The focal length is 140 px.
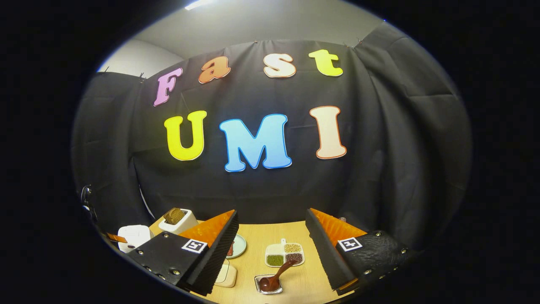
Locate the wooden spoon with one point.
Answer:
(276,276)

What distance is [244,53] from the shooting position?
63.0 cm

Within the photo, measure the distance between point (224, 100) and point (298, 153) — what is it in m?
0.500

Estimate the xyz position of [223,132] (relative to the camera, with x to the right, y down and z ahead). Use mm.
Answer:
(-235, -128, 653)

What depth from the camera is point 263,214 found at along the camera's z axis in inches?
26.18

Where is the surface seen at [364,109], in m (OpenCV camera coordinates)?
(0.520, -0.283, 0.573)

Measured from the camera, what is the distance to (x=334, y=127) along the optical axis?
0.612 metres

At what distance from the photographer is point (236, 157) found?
65.4 cm

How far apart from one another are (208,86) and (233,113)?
10.71 inches

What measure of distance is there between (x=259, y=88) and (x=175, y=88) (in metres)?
0.580

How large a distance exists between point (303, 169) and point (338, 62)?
81.6 cm

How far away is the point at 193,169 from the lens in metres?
0.666

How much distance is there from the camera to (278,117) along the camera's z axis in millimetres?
630

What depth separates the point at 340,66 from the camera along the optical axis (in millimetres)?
603
